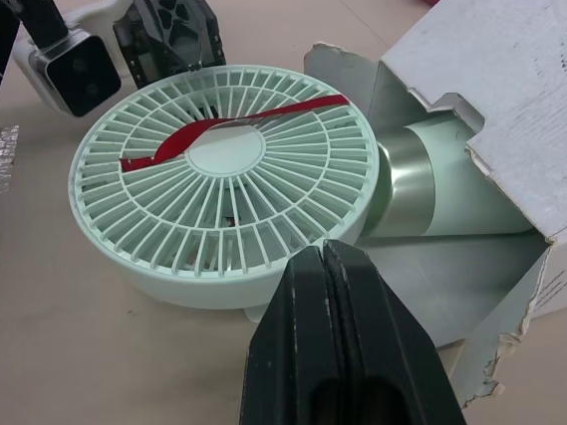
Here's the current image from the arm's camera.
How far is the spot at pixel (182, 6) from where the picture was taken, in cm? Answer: 21.0 centimetres
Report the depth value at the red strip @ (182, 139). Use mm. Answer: 175 millimetres
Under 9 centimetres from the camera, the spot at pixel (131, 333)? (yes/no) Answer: no
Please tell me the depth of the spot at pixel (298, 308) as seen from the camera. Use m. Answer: 0.066 metres
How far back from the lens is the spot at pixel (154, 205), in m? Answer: 0.151 metres
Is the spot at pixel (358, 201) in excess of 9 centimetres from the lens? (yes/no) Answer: yes
